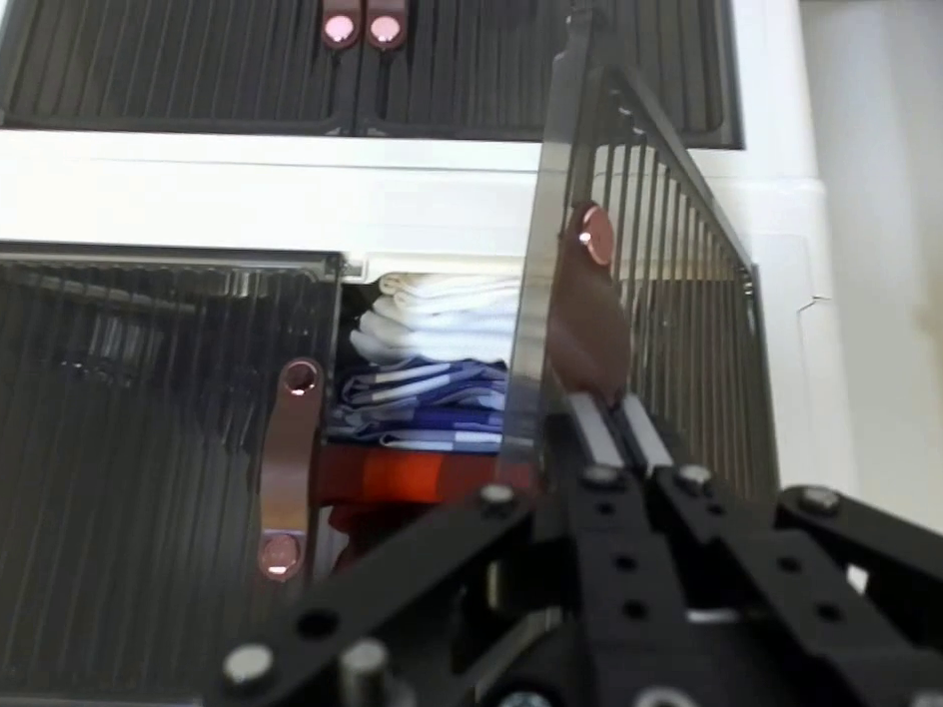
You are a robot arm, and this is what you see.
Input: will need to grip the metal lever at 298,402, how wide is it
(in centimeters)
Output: 2.1 cm
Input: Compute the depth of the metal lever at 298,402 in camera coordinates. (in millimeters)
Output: 309 mm
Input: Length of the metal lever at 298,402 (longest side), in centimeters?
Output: 9.3 cm
